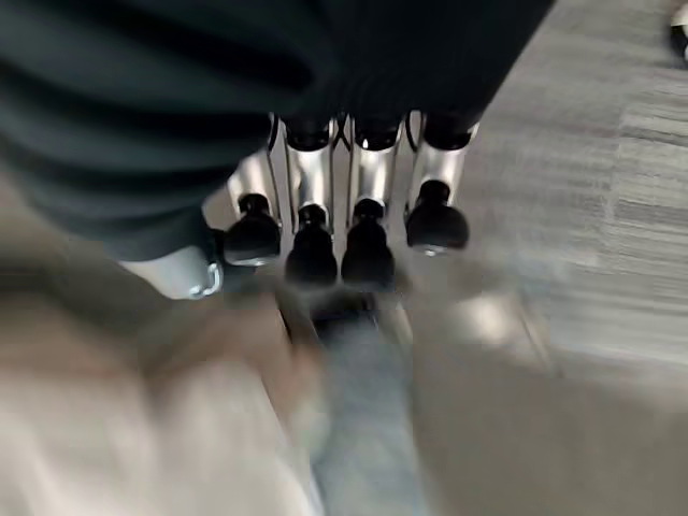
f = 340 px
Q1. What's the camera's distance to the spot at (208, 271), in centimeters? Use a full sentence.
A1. From where the picture was taken, the spot at (208, 271) is about 11 cm away.

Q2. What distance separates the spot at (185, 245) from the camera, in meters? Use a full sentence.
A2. In camera coordinates, the spot at (185, 245) has a depth of 0.09 m.

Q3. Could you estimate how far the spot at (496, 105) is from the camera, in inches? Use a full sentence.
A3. The z-distance from the camera to the spot at (496, 105) is 19 in.

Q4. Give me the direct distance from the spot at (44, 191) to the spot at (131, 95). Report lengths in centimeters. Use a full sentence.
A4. The straight-line distance between the spot at (44, 191) and the spot at (131, 95) is 3 cm.

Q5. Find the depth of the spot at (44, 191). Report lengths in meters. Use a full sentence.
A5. In camera coordinates, the spot at (44, 191) has a depth of 0.06 m.

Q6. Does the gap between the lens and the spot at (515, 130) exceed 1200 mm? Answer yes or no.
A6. no

